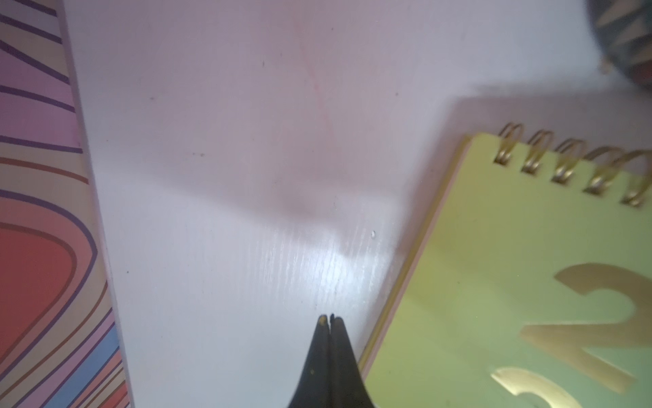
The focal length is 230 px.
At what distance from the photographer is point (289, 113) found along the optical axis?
102 mm

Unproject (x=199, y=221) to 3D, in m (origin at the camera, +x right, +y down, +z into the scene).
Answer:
(-0.071, 0.011, 0.127)

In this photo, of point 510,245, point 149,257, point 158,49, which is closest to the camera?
point 510,245

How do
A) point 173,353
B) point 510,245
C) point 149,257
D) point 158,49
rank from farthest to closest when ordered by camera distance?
point 173,353 → point 149,257 → point 158,49 → point 510,245

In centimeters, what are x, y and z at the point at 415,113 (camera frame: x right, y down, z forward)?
(3.6, -3.3, 9.2)

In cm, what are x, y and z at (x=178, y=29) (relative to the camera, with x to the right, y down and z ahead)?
(-6.5, -7.1, 10.0)

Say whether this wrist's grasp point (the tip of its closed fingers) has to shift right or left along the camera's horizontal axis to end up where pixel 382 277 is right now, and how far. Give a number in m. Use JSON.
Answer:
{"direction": "right", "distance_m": 0.029}

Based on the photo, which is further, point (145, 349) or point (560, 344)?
point (145, 349)

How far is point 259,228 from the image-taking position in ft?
0.396

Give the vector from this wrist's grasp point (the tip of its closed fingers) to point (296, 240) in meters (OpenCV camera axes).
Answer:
(-0.015, -0.031, 0.023)

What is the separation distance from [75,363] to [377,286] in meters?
0.297

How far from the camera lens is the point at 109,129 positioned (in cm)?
12.0

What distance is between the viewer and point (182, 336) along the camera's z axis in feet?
0.509

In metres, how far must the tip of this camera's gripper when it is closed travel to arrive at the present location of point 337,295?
0.029

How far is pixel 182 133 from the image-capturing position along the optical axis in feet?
0.373

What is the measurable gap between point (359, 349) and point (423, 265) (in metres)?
0.069

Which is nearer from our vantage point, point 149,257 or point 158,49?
point 158,49

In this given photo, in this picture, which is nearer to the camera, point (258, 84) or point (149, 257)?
point (258, 84)

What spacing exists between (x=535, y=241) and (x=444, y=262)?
3.0 cm

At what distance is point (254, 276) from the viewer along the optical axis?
13.0 cm

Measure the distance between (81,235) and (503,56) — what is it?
0.307 meters

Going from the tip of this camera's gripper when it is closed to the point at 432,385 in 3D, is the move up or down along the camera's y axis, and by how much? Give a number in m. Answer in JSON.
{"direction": "down", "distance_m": 0.032}

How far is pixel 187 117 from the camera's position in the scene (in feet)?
0.364

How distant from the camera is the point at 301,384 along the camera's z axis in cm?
6.3

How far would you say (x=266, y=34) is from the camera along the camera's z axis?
9.4 cm

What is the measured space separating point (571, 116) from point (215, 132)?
0.146 m

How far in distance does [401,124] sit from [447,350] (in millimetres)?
95
